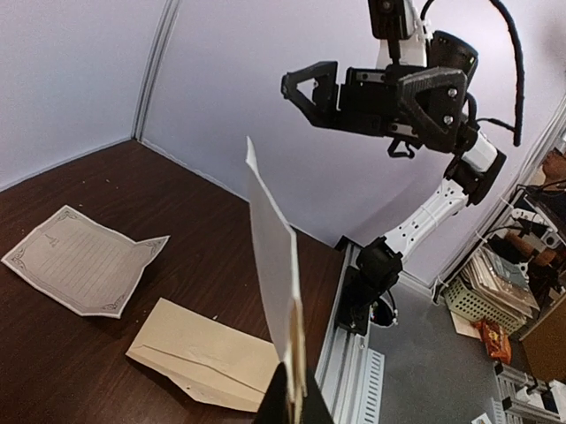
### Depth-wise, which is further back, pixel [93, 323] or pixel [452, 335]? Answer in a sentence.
Seen from the camera, of pixel [93, 323] and pixel [452, 335] the further one is pixel [452, 335].

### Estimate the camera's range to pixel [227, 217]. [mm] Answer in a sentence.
Measured from the camera, pixel [227, 217] is 676 mm away.

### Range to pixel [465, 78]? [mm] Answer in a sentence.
The camera is separated from pixel [465, 78] by 177 mm.

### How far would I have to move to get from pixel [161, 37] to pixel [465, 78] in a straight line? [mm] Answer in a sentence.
Pixel [465, 78] lies at a distance from pixel [161, 37] of about 808 mm.

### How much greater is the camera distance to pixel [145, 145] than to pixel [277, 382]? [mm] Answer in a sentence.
From the camera, pixel [145, 145] is more distant than pixel [277, 382] by 758 mm.

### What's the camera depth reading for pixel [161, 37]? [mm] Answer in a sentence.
Measured from the camera, pixel [161, 37] is 672 mm away.

